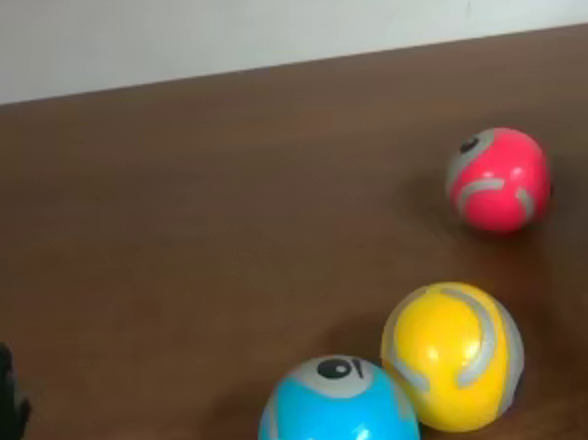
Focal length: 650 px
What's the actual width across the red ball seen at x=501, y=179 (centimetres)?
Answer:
Something like 5.5 centimetres.
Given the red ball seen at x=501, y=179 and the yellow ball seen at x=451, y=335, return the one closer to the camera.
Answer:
The yellow ball, by the look of it.
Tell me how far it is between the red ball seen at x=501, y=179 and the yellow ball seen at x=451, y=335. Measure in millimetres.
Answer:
120 millimetres or so.
